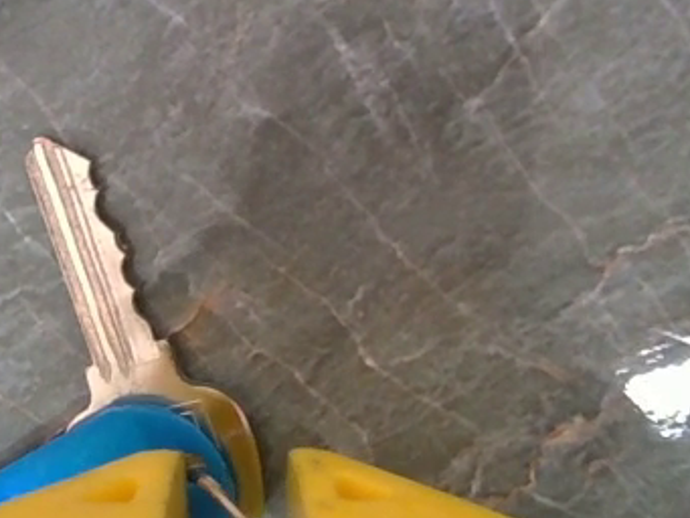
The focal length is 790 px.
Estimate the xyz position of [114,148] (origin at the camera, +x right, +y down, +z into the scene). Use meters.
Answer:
(-0.027, -0.013, 0.091)

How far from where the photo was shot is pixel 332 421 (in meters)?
0.097

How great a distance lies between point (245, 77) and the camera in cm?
8.8

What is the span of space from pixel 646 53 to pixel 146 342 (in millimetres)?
65

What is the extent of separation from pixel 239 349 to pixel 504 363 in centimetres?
3.1

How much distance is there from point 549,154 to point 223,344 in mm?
43

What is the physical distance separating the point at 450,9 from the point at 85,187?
4.7cm

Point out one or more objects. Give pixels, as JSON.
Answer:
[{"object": "blue tag", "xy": [112, 448]}]

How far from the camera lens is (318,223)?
9.2cm

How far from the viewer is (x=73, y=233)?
0.093 meters

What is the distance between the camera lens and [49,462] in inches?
3.81

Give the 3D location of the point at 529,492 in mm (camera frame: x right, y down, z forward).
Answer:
(21, 27, 98)

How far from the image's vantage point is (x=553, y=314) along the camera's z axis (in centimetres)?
9.2

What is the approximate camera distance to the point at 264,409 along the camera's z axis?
0.320 ft

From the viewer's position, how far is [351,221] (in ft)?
0.299
